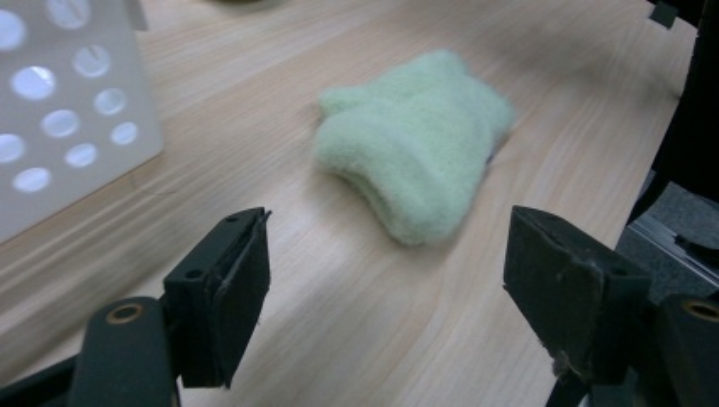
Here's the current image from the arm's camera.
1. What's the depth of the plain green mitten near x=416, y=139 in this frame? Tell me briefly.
The camera is 6.1 in from the plain green mitten near x=416, y=139.
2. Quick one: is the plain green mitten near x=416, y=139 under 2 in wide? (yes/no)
no
